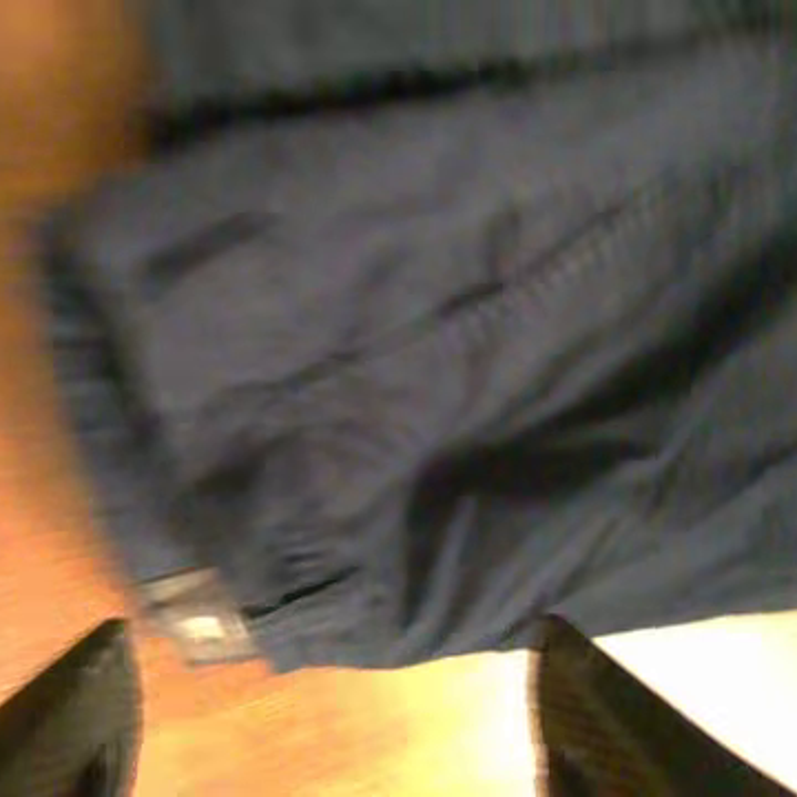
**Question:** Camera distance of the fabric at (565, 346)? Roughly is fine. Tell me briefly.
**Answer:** Somewhere near 29 cm.

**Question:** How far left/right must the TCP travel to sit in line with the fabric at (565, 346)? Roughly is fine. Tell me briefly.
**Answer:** 9 cm right, roughly.

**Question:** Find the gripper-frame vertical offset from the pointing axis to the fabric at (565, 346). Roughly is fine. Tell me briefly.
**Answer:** Move 4 cm down.

